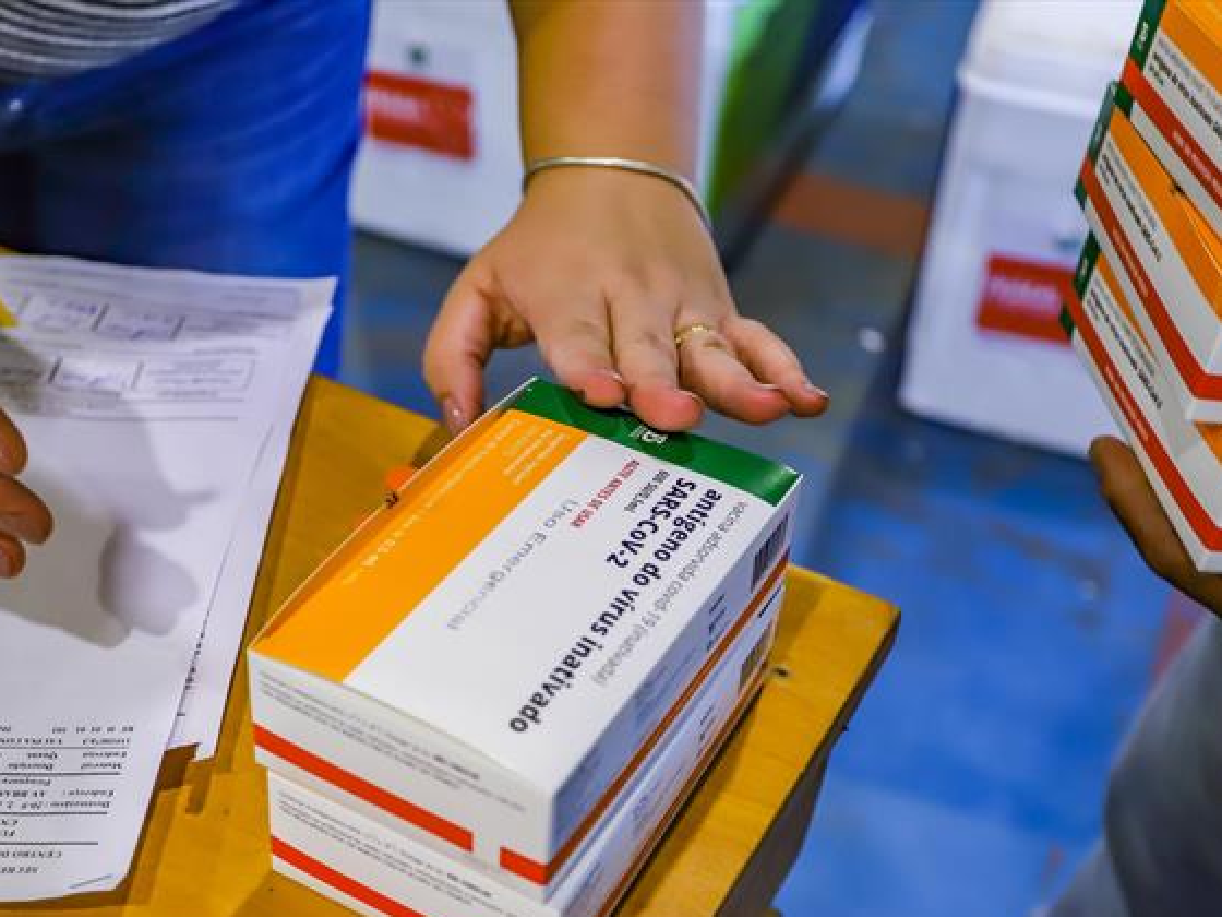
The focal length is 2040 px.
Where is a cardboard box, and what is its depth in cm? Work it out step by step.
Location: (522, 629)
Endpoints: (308, 782), (749, 455)
Size in the image = √((749 − 308)² + (782 − 455)²) = 549 px
True size ≈ 16.6 cm
Distance from the camera = focal length × true size ÷ size in the image = 2040 × 16.6 ÷ 549 = 61.7 cm
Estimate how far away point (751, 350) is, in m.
0.77
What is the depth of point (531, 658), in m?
0.61
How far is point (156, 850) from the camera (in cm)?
67.8
